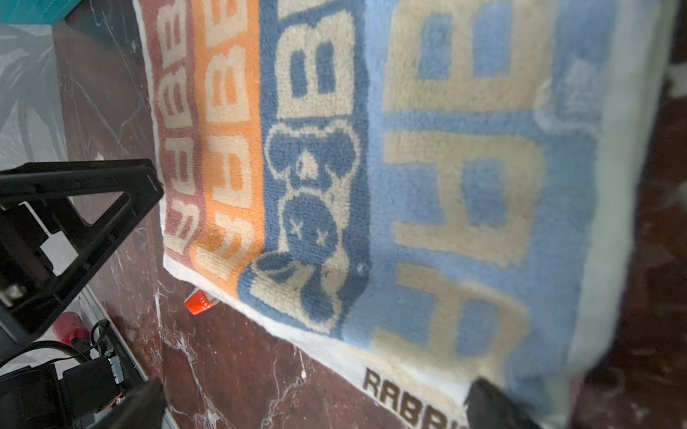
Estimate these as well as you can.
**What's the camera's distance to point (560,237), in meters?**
approx. 0.082 m

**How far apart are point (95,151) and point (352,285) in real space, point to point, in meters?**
approx. 0.430 m

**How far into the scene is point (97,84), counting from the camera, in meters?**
approx. 0.330 m

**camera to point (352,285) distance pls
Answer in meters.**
approx. 0.120 m

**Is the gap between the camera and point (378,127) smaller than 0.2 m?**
yes

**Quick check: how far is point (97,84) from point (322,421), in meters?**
approx. 0.404 m

